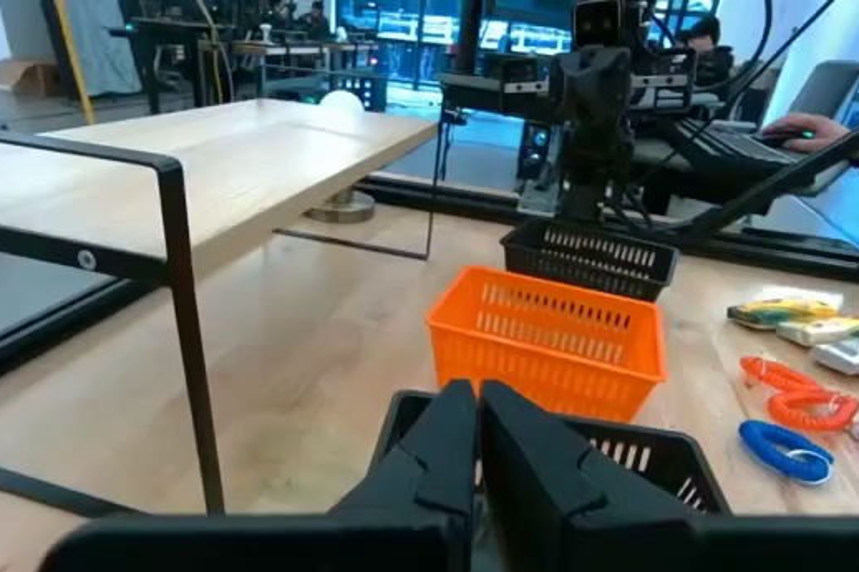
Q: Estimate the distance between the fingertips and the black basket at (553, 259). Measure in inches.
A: About 16.3 in.
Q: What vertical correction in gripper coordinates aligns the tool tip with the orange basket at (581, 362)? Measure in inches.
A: Down: 3.5 in.
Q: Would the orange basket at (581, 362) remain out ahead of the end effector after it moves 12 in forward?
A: No.
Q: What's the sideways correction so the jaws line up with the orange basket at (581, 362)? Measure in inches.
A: Right: 3.3 in.
